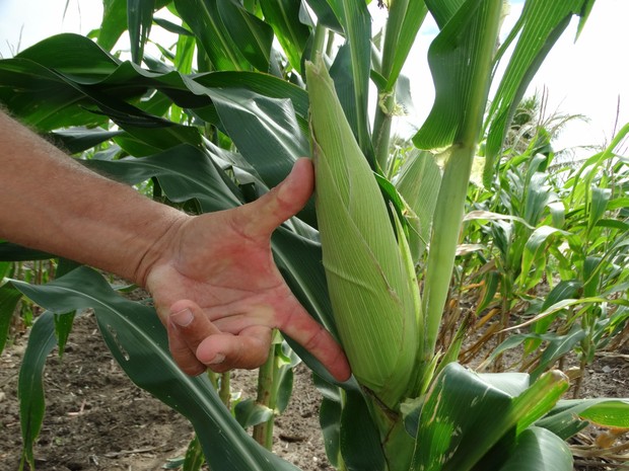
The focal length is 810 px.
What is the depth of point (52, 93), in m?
0.855
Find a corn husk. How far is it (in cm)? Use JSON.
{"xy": [361, 254], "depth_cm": 61.9}
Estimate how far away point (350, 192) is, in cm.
61.5
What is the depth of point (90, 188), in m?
0.732
